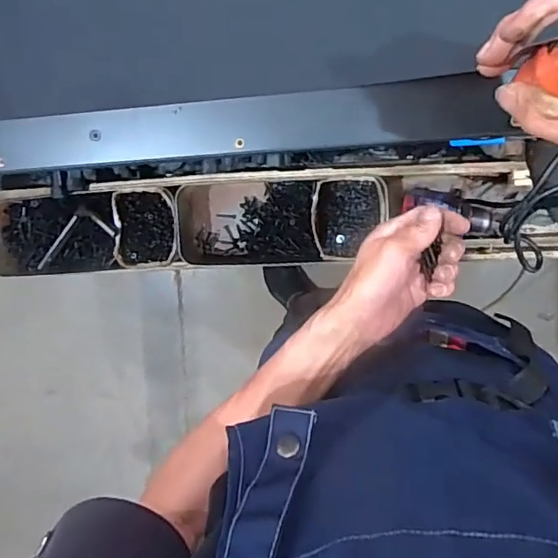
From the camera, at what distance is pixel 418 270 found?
48.7 centimetres

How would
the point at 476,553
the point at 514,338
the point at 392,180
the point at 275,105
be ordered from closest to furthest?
1. the point at 476,553
2. the point at 275,105
3. the point at 514,338
4. the point at 392,180

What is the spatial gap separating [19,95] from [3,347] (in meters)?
1.66

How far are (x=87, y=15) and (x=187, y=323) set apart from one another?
1049mm

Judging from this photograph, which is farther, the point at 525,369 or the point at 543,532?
the point at 525,369

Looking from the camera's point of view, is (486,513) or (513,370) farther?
(513,370)

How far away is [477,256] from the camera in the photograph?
32.15 inches

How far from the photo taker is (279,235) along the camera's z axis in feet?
2.71

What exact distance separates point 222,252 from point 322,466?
21.94 inches

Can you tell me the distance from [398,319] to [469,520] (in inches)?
8.49

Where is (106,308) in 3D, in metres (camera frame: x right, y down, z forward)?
(-0.504, 0.073, 1.565)

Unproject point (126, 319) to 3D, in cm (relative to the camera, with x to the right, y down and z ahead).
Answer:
(-43.9, 10.4, 154.9)

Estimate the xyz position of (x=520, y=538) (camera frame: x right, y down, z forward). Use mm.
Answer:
(109, 115, 262)

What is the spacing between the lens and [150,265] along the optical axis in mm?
831

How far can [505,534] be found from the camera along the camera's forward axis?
26.5cm

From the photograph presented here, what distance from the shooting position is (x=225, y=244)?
872 millimetres

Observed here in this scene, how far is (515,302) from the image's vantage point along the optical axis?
1.42 metres

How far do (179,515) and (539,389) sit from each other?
12.62 inches

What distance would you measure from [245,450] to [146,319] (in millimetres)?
1205

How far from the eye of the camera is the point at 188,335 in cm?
152.3

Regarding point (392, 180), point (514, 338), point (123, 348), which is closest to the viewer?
point (514, 338)

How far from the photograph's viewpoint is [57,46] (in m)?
0.54

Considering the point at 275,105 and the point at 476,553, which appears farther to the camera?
the point at 275,105
